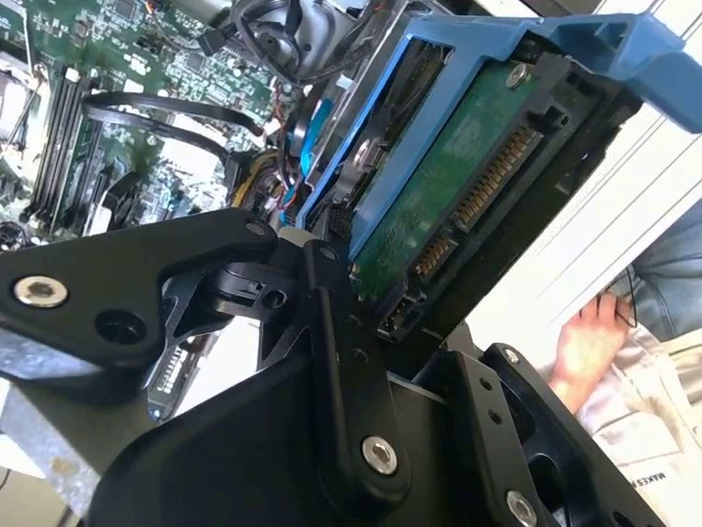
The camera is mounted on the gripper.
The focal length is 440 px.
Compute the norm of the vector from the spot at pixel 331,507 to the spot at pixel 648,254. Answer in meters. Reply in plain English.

The vector from the spot at pixel 331,507 to the spot at pixel 648,254 has a length of 0.857 meters.

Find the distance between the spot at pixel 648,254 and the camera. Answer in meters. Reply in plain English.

Along the camera's viewing axis, the spot at pixel 648,254 is 0.742 meters out.

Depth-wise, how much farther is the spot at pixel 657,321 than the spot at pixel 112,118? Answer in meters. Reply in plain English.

Along the depth axis, the spot at pixel 657,321 lies beyond the spot at pixel 112,118 by 0.478 meters.

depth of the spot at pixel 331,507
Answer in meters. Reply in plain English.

The distance between the lens and the spot at pixel 331,507 is 0.061 meters.

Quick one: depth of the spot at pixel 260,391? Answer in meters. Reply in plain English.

From the lens, the spot at pixel 260,391 is about 0.073 meters away.

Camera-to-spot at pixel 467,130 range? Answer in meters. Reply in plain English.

Looking through the camera, the spot at pixel 467,130 is about 0.104 meters away.

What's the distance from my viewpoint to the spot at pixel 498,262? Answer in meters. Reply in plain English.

The z-distance from the camera to the spot at pixel 498,262 is 0.096 meters.

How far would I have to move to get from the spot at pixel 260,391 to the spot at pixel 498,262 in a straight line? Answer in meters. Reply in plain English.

distance from the spot at pixel 260,391 to the spot at pixel 498,262 is roughly 0.058 meters

